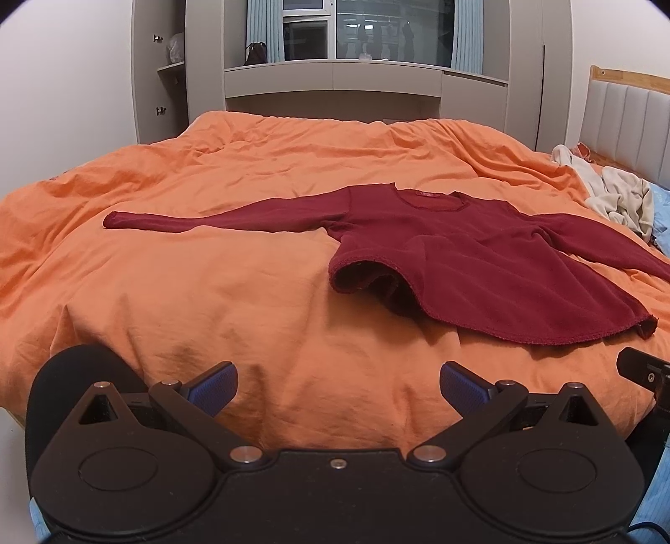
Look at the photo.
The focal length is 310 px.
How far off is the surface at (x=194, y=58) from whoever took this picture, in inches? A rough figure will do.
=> 58 in
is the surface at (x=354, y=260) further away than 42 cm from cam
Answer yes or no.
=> No
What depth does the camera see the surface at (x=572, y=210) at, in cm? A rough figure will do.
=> 62 cm
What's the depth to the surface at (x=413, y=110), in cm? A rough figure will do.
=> 181 cm
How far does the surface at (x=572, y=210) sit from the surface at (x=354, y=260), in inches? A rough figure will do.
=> 29 in
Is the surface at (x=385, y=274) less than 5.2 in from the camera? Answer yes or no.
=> No
